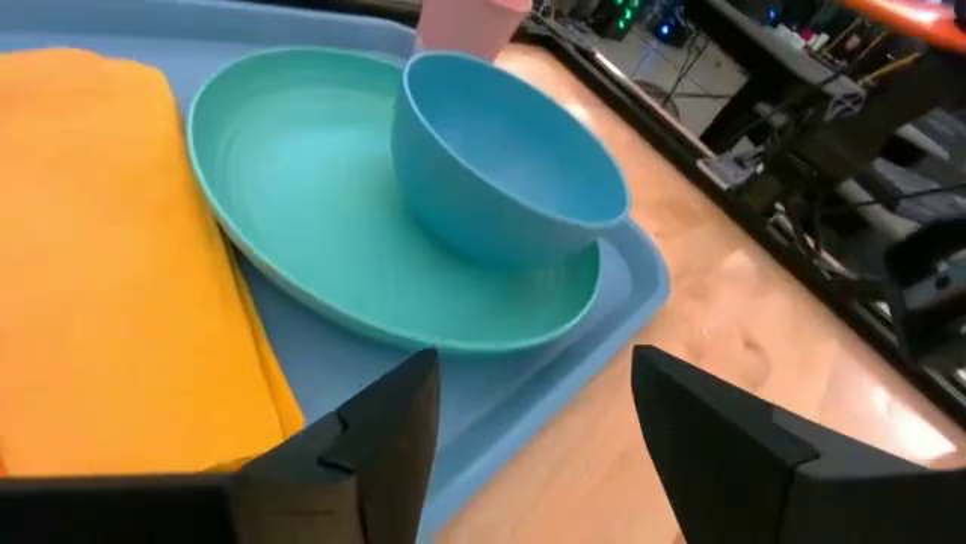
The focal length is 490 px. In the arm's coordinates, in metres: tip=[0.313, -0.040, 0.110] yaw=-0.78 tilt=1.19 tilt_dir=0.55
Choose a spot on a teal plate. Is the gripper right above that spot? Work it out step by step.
Teal plate: at (302, 197)
Going straight down, the gripper lands at: (367, 506)
Gap right in the picture ≈ -0.061 m
Gap up in the picture ≈ 0.156 m
Picture right, in the arm's axes = (cos(yaw), sin(yaw)) = (cos(-0.78), sin(-0.78)) = (0.711, -0.703)
Picture up, in the arm's axes = (-sin(yaw), cos(yaw)) = (0.703, 0.711)
Move = gap right · picture right + gap up · picture up = -0.061 · (0.711, -0.703) + 0.156 · (0.703, 0.711) = (0.066, 0.154) m
New position = tip + move = (0.313, -0.040) + (0.066, 0.154) = (0.379, 0.114) m
Distance to move = √(0.066² + 0.154²) = 0.168 m
Lined up (within 0.02 m)? 0.168 ≥ 0.02, so no
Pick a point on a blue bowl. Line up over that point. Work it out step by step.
Blue bowl: at (506, 159)
Going straight down, the gripper lands at: (367, 506)
Gap right in the picture ≈ 0.049 m
Gap up in the picture ≈ 0.230 m
Picture right, in the arm's axes = (cos(yaw), sin(yaw)) = (cos(-0.78), sin(-0.78)) = (0.711, -0.703)
Picture up, in the arm's axes = (-sin(yaw), cos(yaw)) = (0.703, 0.711)
Move = gap right · picture right + gap up · picture up = 0.049 · (0.711, -0.703) + 0.230 · (0.703, 0.711) = (0.197, 0.129) m
New position = tip + move = (0.313, -0.040) + (0.197, 0.129) = (0.510, 0.089) m
Distance to move = √(0.197² + 0.129²) = 0.235 m
Lined up before moving (within 0.02 m)? 0.235 ≥ 0.02, so no
